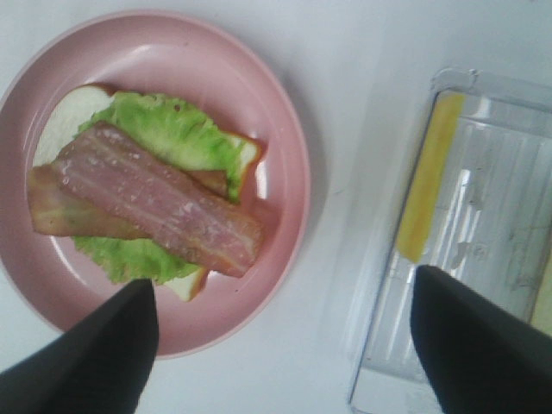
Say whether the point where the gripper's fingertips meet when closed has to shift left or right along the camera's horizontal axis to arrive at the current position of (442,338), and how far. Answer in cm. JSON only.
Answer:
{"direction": "right", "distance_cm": 3.8}

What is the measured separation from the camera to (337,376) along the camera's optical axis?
28.8 centimetres

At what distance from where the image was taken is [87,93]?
0.27 metres

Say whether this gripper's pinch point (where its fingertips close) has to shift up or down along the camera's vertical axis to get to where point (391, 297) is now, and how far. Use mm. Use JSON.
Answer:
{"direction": "down", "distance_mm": 38}

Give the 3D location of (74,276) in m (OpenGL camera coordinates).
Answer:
(-0.136, -0.057, -0.292)

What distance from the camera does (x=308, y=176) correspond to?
0.25 metres

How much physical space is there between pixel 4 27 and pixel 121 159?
0.422 feet

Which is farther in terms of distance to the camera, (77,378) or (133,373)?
(133,373)

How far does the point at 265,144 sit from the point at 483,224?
0.479ft

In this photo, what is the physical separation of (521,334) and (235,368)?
0.796ft

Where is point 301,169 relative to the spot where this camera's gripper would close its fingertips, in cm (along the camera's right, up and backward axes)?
(1.5, 4.4, -13.6)

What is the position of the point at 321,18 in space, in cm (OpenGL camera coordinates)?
(2.8, 10.7, -27.0)

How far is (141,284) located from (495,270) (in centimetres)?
23.9

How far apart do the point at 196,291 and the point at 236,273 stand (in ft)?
0.12

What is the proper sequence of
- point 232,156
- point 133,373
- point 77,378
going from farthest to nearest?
point 232,156
point 133,373
point 77,378

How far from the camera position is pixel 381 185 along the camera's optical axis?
0.28m

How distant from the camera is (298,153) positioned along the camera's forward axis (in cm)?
25.5

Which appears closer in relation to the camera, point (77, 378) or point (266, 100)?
point (77, 378)

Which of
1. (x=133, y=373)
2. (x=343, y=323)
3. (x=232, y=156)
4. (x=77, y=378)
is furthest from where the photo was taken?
(x=343, y=323)

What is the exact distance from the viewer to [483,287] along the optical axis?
27.5 cm

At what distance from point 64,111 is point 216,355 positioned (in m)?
0.19

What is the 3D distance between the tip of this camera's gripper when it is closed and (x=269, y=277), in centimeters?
14.7

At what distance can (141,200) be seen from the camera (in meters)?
0.26

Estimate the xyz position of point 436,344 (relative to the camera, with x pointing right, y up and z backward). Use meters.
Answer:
(0.038, -0.037, -0.104)

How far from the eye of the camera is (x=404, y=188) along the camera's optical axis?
0.28 metres

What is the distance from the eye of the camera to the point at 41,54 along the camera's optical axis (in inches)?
10.23

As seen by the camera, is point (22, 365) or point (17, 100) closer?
point (22, 365)
